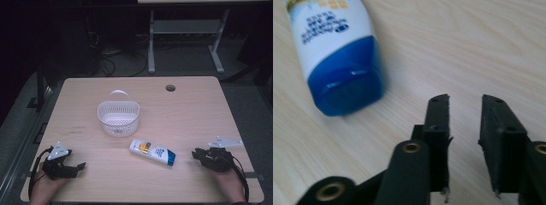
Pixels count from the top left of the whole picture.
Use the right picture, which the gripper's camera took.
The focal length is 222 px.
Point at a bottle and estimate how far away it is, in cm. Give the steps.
Pixel: (331, 40)
Endpoints: (297, 48), (372, 28)
Size in the image = √((372 − 297)² + (48 − 28)²) = 78 px
Actual size ≈ 5.3 cm
Depth = focal length × actual size ÷ size in the image = 222 × 5.3 ÷ 78 = 15.1 cm
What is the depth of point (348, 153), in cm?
13.9
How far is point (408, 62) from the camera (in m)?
0.175
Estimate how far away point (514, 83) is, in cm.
15.4
